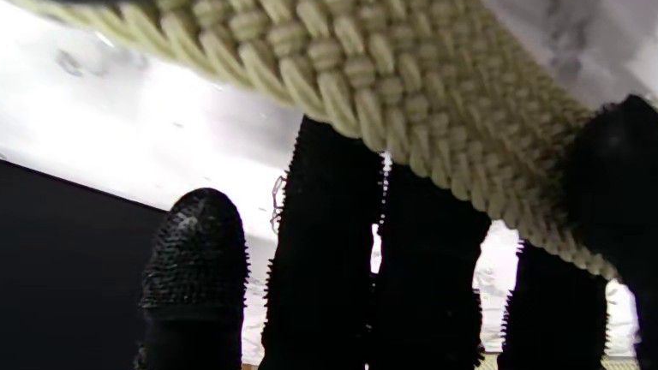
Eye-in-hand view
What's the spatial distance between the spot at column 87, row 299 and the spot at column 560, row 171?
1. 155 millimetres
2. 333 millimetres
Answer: 1
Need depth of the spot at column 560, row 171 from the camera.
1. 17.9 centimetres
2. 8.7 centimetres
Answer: 2
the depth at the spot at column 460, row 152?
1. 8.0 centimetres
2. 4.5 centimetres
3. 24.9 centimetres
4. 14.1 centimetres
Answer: 1
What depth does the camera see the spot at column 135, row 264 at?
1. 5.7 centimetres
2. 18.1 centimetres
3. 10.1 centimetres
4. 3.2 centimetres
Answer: 2
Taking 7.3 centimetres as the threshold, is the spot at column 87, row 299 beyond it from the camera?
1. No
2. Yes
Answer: 2
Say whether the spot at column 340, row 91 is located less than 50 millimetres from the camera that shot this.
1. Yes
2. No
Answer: 2
